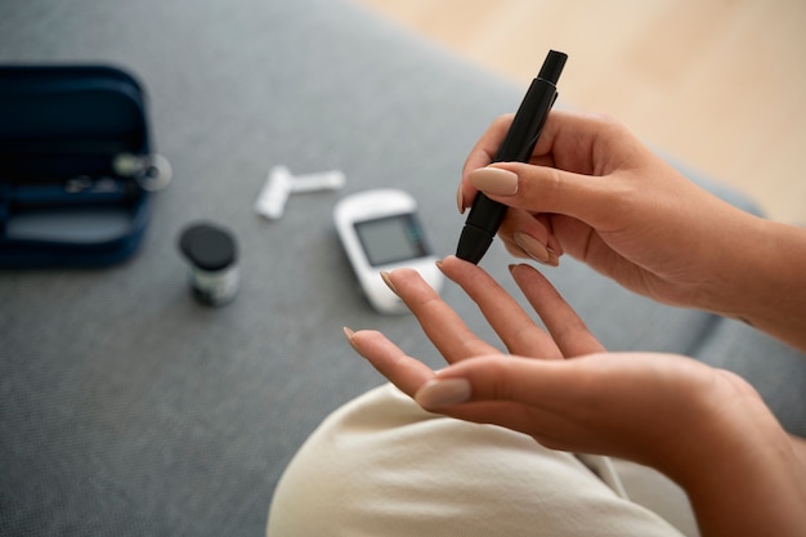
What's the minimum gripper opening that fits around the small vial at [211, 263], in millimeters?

27 millimeters

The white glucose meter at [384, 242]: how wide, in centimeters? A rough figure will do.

5 centimeters

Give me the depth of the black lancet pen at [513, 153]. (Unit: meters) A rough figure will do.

0.47 meters

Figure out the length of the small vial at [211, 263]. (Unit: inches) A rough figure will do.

2 inches

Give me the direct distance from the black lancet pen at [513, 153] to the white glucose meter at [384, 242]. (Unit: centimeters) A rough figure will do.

19 centimeters

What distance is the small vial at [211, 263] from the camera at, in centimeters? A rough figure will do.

58 centimeters

